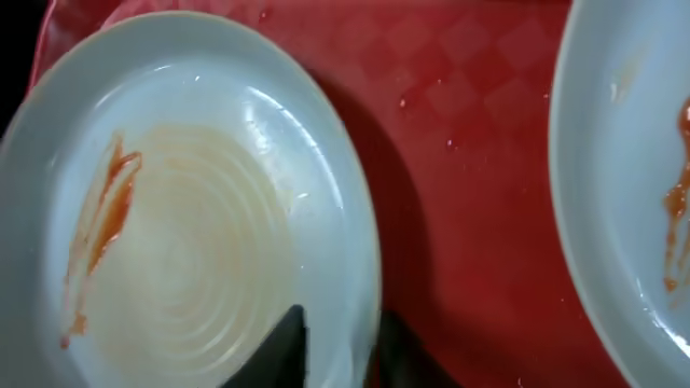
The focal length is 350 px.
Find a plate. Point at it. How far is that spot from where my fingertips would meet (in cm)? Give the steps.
Where the fingertips would meet: pixel (341, 321), depth ~ 9.5 cm
Plate: pixel (621, 86), depth ~ 8.4 cm
Ahead = object depth - fingertip depth = 8.4 - 9.5 = -1.1 cm
Right of the fingertips ~ 6.8 cm
Down from the fingertips ~ -6.1 cm
Total distance = sqrt(ahead**2 + right**2 + down**2) = sqrt((-1.1)**2 + 6.8**2 + (-6.1)**2) = 9.2 cm
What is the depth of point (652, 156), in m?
0.083
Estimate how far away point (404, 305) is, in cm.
11.1
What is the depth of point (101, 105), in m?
0.151
